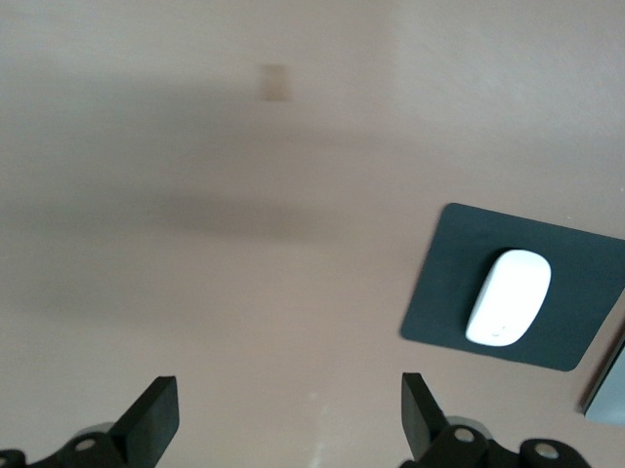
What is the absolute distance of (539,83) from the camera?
1.036 ft

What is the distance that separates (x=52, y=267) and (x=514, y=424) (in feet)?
1.858

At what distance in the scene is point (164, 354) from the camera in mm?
444

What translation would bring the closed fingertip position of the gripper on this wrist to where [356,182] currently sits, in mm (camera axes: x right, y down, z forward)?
(49, -114, 191)

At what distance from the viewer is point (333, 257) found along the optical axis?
1.266 ft

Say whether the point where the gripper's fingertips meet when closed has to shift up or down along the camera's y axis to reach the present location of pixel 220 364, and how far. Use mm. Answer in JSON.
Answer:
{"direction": "down", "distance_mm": 87}

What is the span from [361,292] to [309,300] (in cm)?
5.7

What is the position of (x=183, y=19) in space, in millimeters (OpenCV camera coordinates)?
(-109, -181, 310)

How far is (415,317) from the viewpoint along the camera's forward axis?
0.407 meters

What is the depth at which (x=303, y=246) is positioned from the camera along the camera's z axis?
38.2 centimetres

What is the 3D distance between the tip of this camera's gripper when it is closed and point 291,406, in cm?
33.4

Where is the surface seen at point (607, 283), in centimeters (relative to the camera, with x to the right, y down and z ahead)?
(29.8, 4.6, 38.2)

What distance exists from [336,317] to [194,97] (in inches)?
10.22

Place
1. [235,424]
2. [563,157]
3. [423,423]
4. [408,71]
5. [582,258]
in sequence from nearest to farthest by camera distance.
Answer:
[423,423] < [408,71] < [563,157] < [582,258] < [235,424]

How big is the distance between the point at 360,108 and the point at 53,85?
27.5cm

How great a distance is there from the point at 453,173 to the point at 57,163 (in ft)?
1.238

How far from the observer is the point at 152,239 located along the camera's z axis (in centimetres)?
38.8

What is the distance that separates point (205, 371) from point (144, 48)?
348 mm

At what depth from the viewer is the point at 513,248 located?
0.372m

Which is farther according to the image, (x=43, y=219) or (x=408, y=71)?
(x=43, y=219)

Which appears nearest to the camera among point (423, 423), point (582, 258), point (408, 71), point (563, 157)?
point (423, 423)

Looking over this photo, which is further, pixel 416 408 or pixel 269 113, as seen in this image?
pixel 269 113

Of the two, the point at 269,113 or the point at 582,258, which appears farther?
the point at 582,258

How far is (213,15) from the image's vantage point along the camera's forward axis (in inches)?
12.12

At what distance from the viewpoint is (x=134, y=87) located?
332 millimetres

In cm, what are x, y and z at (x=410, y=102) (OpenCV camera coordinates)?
(8.2, -11.7, 32.7)

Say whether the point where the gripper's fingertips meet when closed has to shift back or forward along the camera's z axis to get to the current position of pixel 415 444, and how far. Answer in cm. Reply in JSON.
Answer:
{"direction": "back", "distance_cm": 3.6}
